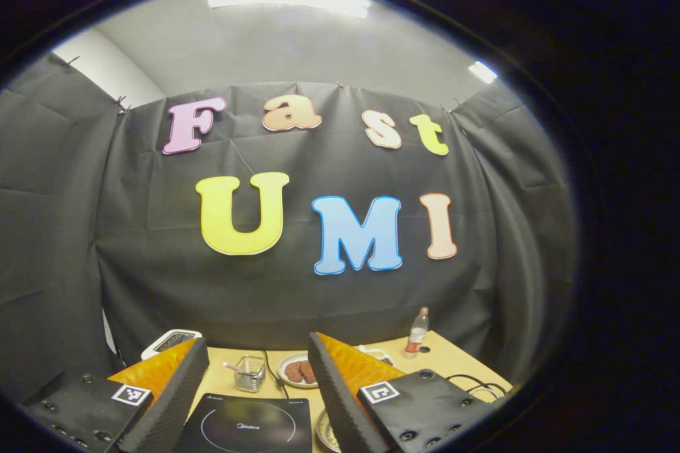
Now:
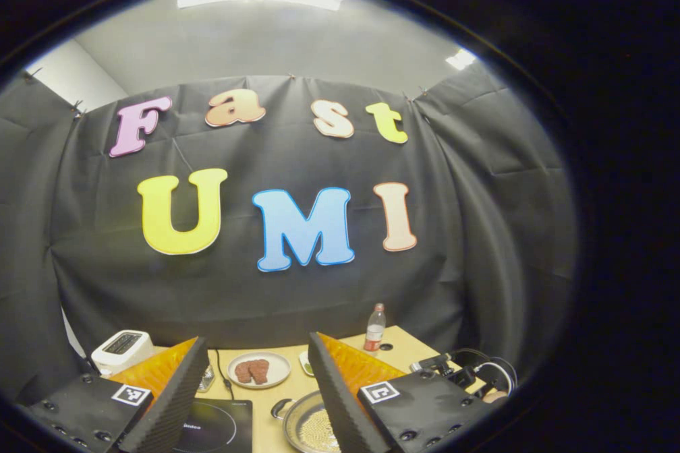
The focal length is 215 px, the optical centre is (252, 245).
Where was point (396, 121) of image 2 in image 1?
[437, 132]
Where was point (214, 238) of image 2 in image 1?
[276, 240]
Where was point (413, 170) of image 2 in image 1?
[454, 182]
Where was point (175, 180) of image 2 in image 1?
[235, 181]
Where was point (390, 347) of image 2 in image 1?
[428, 350]
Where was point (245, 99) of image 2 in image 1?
[300, 105]
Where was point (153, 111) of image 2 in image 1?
[207, 111]
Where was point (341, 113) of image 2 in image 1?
[389, 124]
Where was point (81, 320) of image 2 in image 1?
[123, 318]
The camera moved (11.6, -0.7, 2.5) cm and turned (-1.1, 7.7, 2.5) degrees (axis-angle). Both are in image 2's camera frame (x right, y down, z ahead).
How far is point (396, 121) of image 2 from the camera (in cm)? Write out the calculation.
Same point in image 1: (437, 132)
Lens distortion: too large to triangulate
Depth ≈ 77.9 cm
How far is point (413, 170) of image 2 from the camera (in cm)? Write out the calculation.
Same point in image 1: (454, 182)
Lens distortion: too large to triangulate
Depth ≈ 78.4 cm
